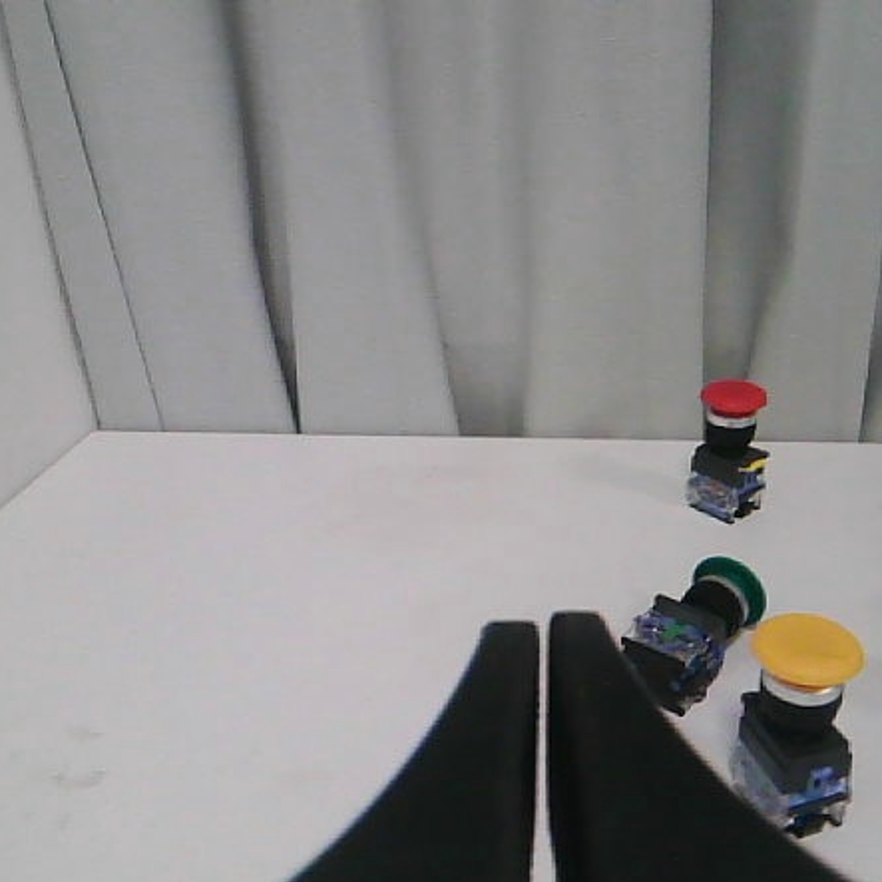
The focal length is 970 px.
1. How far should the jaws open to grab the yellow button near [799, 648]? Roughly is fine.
Around 4 centimetres
